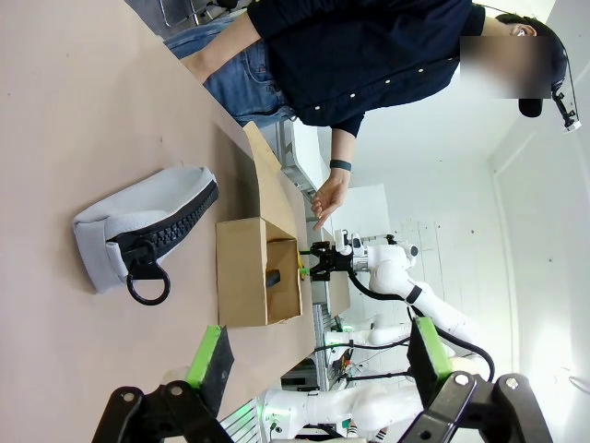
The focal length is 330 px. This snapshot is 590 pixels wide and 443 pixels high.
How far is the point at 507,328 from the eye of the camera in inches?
115.99

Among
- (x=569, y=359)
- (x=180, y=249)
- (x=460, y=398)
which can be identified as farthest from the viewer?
(x=569, y=359)

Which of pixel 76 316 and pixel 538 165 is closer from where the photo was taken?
pixel 76 316

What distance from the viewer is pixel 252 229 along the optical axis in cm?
55.6

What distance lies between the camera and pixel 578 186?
1.687 m

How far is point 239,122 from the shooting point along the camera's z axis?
83.5cm

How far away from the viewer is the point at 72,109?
0.278 m

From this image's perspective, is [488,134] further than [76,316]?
Yes

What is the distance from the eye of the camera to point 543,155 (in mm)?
2095

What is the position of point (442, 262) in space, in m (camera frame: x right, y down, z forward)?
(1.525, 0.375, 3.223)

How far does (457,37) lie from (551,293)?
258.0 cm

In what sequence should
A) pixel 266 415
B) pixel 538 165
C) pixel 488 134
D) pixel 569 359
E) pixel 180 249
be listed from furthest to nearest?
pixel 488 134
pixel 538 165
pixel 569 359
pixel 266 415
pixel 180 249

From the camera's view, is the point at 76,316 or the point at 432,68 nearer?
the point at 76,316

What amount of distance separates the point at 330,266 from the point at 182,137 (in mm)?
674

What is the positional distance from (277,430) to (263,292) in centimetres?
67.3

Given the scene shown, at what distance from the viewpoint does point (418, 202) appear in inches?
132.47

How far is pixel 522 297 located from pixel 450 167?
1579 mm

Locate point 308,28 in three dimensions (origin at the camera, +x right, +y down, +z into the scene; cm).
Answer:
(2.7, -42.3, 62.7)

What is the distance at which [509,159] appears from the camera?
274.0 cm

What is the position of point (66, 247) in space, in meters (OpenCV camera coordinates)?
(-0.218, 0.020, 0.266)

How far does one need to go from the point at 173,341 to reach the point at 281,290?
14.69 inches

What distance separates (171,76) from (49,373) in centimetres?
45.0

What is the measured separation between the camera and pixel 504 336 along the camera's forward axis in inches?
115.71
